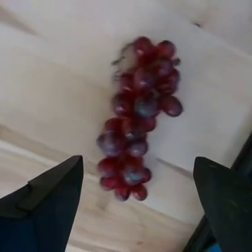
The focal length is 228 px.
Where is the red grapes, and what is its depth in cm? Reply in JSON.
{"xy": [137, 115], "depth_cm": 17.5}
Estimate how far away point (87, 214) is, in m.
0.241
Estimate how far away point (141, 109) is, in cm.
17.1
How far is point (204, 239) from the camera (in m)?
0.257
